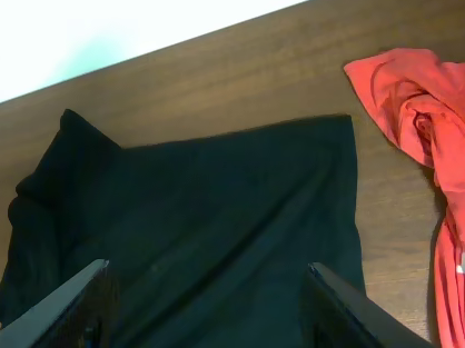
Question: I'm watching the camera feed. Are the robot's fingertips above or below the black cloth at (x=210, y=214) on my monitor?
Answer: Below.

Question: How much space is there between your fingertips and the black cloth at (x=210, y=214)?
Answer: Around 0.433 metres.

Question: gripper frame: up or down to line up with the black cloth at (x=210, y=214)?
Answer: Down.

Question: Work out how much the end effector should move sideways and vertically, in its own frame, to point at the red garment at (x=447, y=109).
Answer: Right 0.286 metres and down 0.065 metres.

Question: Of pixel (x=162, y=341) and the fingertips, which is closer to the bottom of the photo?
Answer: Pixel (x=162, y=341).

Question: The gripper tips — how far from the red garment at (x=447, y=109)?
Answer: Around 0.447 metres.

